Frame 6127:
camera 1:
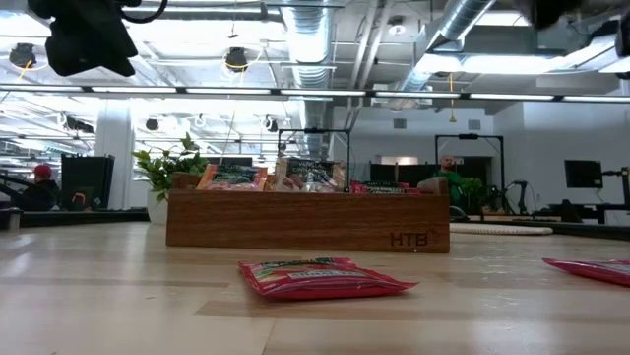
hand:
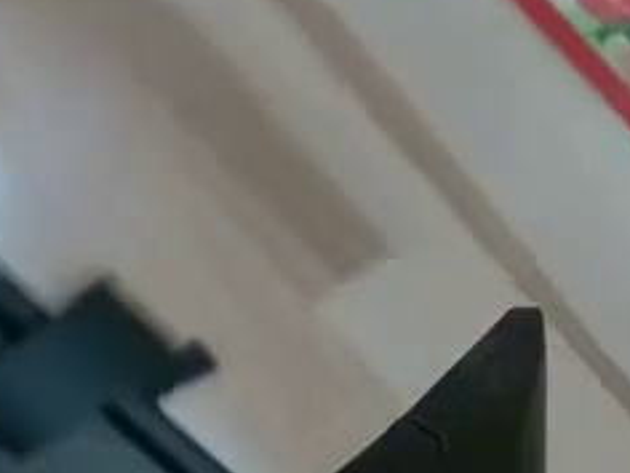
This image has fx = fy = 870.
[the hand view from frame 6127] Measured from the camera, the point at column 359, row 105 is 18.5 cm away.
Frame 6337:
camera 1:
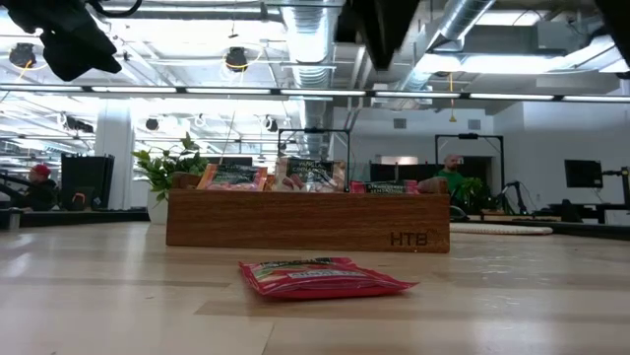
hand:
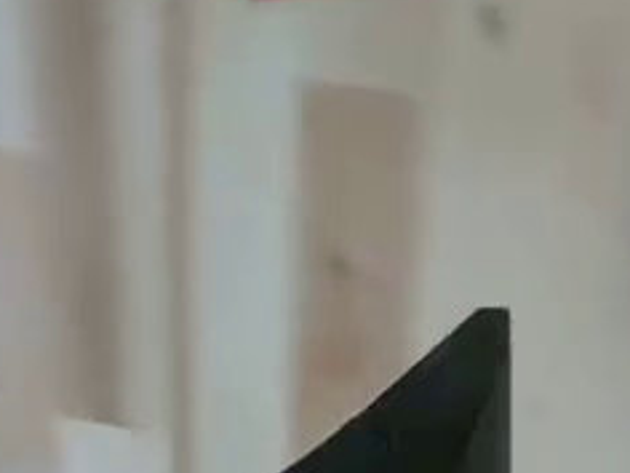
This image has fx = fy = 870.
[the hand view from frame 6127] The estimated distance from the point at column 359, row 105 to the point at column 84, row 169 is 6.6 cm.
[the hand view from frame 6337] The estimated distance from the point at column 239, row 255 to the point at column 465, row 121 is 8.9 cm.
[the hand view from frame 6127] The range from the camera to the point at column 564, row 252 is 19.0 cm.
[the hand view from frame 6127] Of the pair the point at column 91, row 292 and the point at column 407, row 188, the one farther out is the point at column 91, row 292.
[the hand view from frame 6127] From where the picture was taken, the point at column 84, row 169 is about 21.0 cm away.
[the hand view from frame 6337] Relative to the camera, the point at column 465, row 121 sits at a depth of 25.0 cm.
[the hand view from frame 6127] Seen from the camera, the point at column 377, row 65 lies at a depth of 18.0 cm.
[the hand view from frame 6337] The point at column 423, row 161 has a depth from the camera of 25.9 cm.
